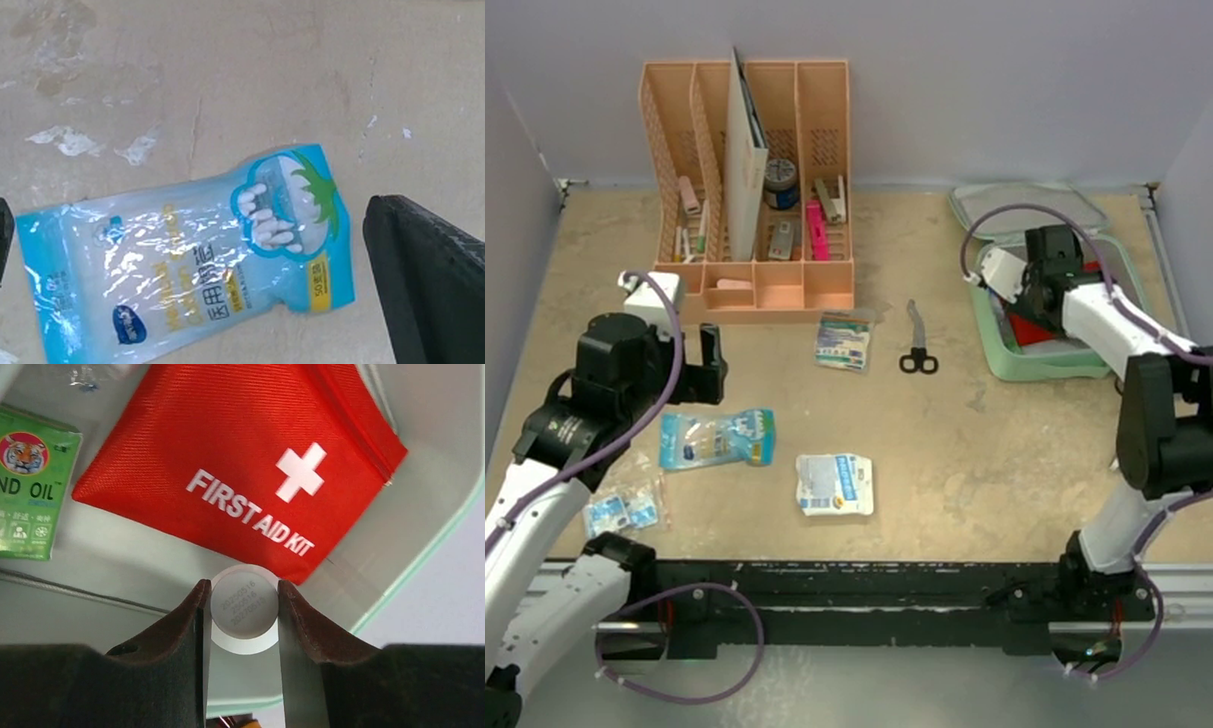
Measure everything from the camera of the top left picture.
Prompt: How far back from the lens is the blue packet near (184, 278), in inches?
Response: 12.3 in.

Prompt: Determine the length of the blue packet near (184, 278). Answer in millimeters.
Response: 173 mm.

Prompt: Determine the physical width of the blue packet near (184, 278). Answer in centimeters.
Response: 8.1 cm.

